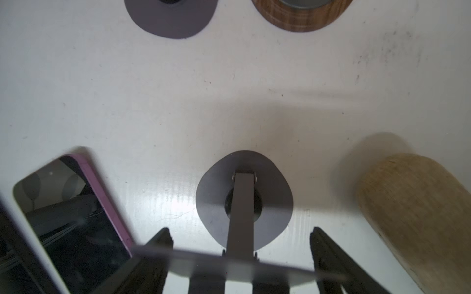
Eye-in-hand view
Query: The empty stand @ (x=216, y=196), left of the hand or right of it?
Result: Left.
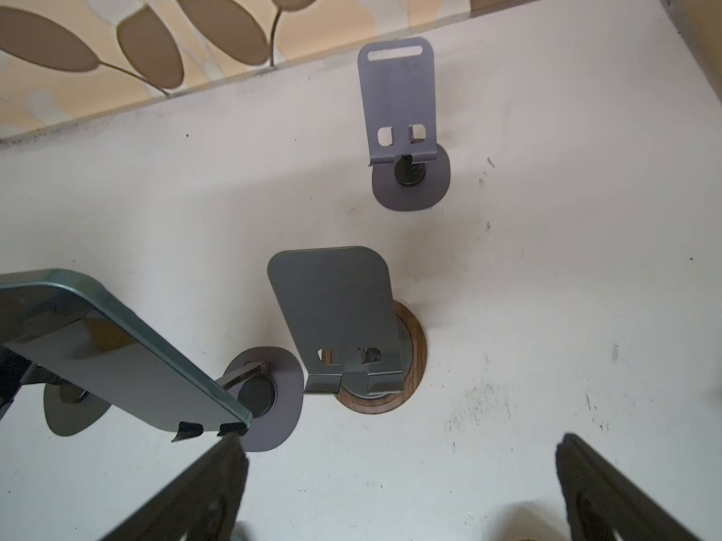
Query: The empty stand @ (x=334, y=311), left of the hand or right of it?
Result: Left.
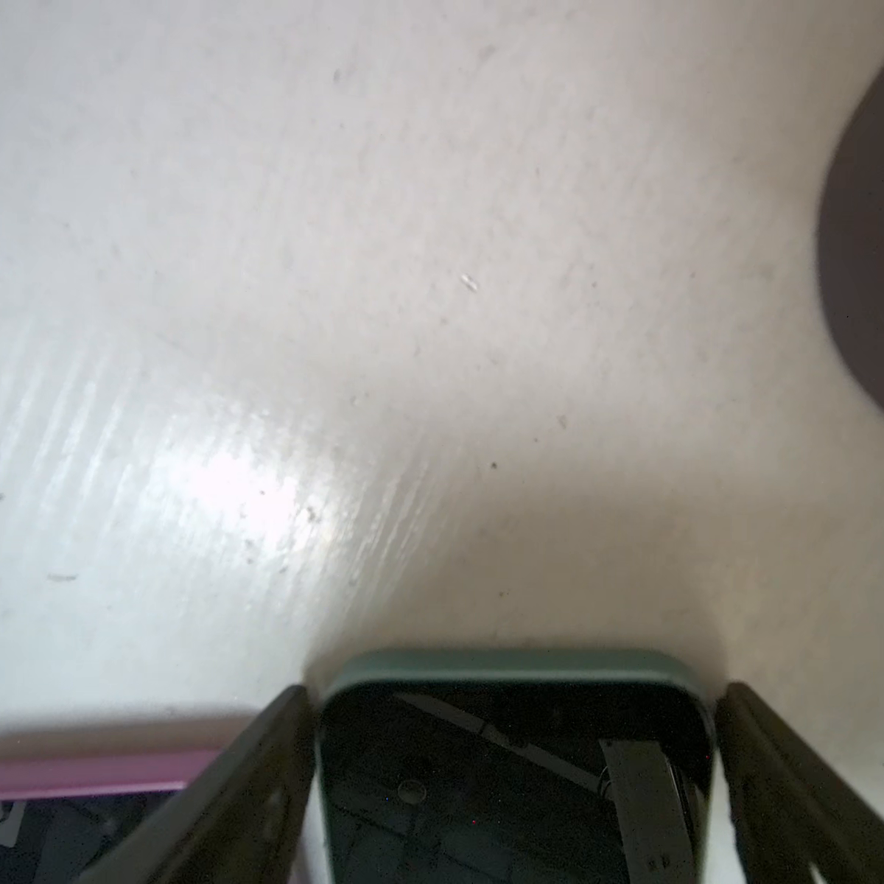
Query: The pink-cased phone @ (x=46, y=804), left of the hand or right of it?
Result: Left.
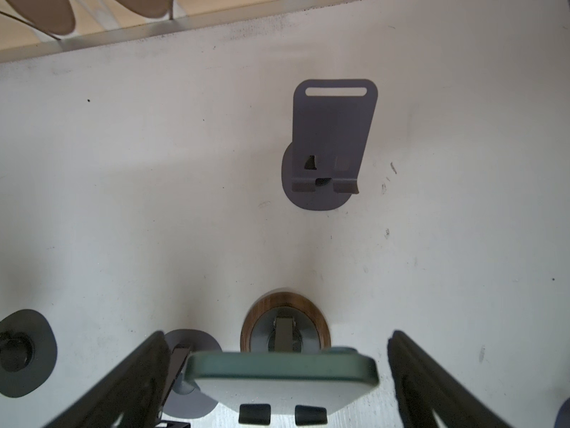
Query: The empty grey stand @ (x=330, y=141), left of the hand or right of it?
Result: Right.
